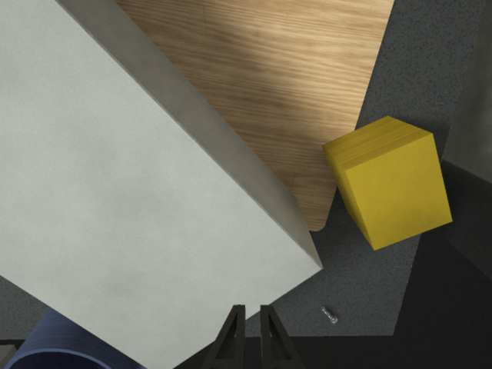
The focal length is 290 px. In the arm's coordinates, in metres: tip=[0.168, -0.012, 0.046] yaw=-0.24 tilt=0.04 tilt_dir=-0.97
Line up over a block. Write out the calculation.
Block: pixel (390, 180)
Where the gripper would land: (249, 240)
Offset right in the picture ≈ 0.089 m
Offset up in the picture ≈ 0.019 m
Picture right, in the arm's axes = (cos(yaw), sin(yaw)) = (cos(-0.24), sin(-0.24)) = (0.971, -0.238)
Picture up, in the arm's axes = (-sin(yaw), cos(yaw)) = (0.238, 0.971)
Move = offset right × picture right + offset up × picture up = 0.089 × (0.971, -0.238) + 0.019 × (0.238, 0.971) = (0.091, -0.003) m
New position = tip + move = (0.168, -0.012) + (0.091, -0.003) = (0.259, -0.015) m
Length of the move = √(0.091² + (-0.003)²) = 0.091 m
Already lined up (within 0.02 m)? 0.091 ≥ 0.02, so no
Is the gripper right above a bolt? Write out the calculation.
Bolt: pixel (331, 317)
Where the gripper would land: (249, 240)
Offset right in the picture ≈ 0.086 m
Offset up in the picture ≈ -0.156 m
Picture right, in the arm's axes = (cos(yaw), sin(yaw)) = (cos(-0.24), sin(-0.24)) = (0.971, -0.238)
Picture up, in the arm's axes = (-sin(yaw), cos(yaw)) = (0.238, 0.971)
Move = offset right × picture right + offset up × picture up = 0.086 × (0.971, -0.238) + (-0.156) × (0.238, 0.971) = (0.046, -0.172) m
New position = tip + move = (0.168, -0.012) + (0.046, -0.172) = (0.214, -0.184) m
Length of the move = √(0.046² + (-0.172)²) = 0.178 m
Lined up (within 0.02 m)? 0.178 ≥ 0.02, so no
